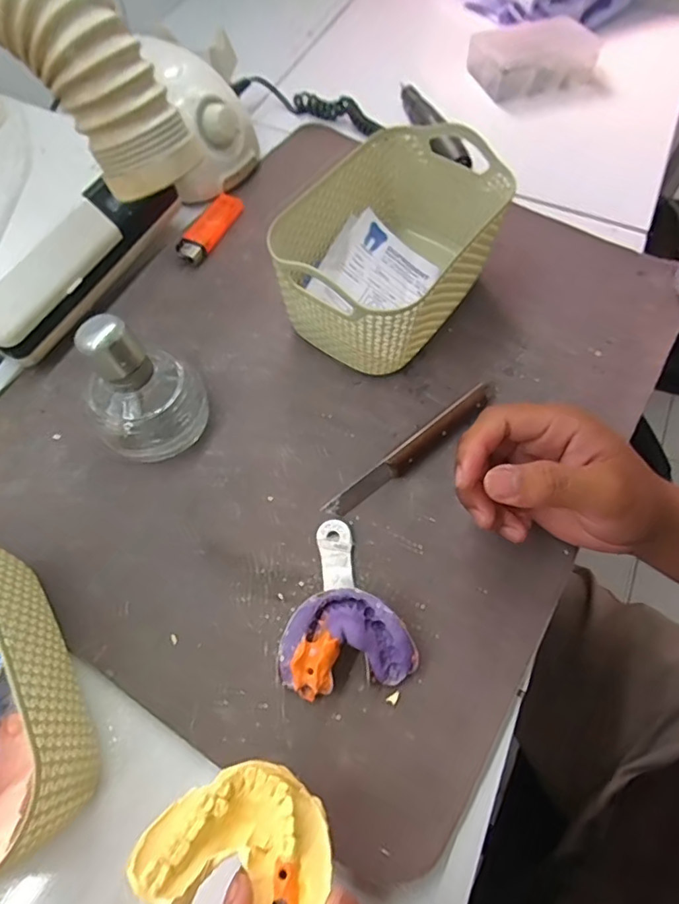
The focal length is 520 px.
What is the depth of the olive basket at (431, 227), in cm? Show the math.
Opposite edges: (296, 334), (487, 143)
True size parallel to the image plane ≈ 19.8 cm
Size in pixels = √((487 - 296)² + (334 - 143)²) = 270 px
Distance from the camera = focal length · true size / size in pixels = 520 · 19.8 / 270 = 38.1 cm
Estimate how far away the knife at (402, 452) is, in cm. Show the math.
Opposite edges: (332, 515), (492, 387)
True size parallel to the image plane ≈ 13.7 cm
Size in pixels = √((492 - 332)² + (515 - 387)²) = 205 px
Distance from the camera = focal length · true size / size in pixels = 520 · 13.7 / 205 = 34.8 cm
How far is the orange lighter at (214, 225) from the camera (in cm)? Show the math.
Opposite edges: (238, 197), (182, 259)
True size parallel to the image plane ≈ 7.2 cm
Size in pixels = √((238 - 182)² + (259 - 197)²) = 84 px
Distance from the camera = focal length · true size / size in pixels = 520 · 7.2 / 84 = 44.6 cm
